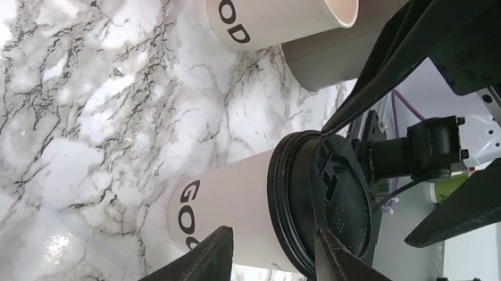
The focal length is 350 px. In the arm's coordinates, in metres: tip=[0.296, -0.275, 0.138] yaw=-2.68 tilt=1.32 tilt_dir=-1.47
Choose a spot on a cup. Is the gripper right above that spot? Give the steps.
Cup: at (259, 11)
Going straight down, the gripper lands at: (120, 251)
Offset right in the image: about 0.056 m
Offset up in the image: about 0.191 m
Image right, in the arm's axes = (cos(yaw), sin(yaw)) = (cos(-2.68), sin(-2.68)) = (-0.895, -0.445)
Image up, in the arm's axes = (-sin(yaw), cos(yaw)) = (0.445, -0.895)
Move = offset right * image right + offset up * image up = 0.056 * (-0.895, -0.445) + 0.191 * (0.445, -0.895) = (0.035, -0.196) m
New position = tip + move = (0.296, -0.275) + (0.035, -0.196) = (0.331, -0.471) m
Distance to move = sqrt(0.035^2 + (-0.196)^2) = 0.199 m
Lined up (within 0.02 m)? 0.199 >= 0.02, so no
